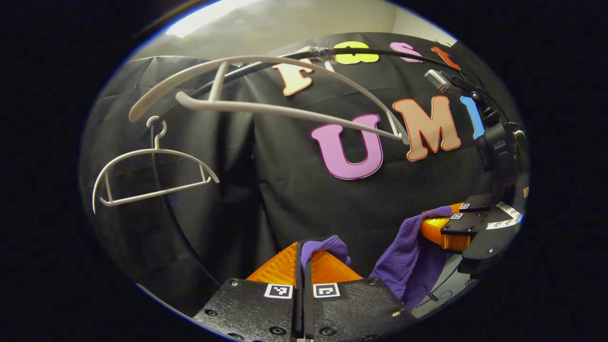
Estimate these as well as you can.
**Question:** How much more distant from the viewpoint is the purple ribbed garment seen at [399, 259] than the point at [331, 267] (inches)?
**Answer:** 1.1 inches

**Question:** How far is the point at [332, 200] from where the picture was taken (inches)?
**Answer:** 24.2 inches

**Question:** Kindly provide the distance between the point at [371, 202] and the purple ribbed garment seen at [399, 259]. [inches]
**Answer:** 18.9 inches

**Question:** Depth of the point at [236, 186] from the viewer (inches)?
**Answer:** 22.9 inches

**Question:** Tell me how far into the scene the point at [313, 249] sits, measured from the camera. [inches]
**Answer:** 4.5 inches

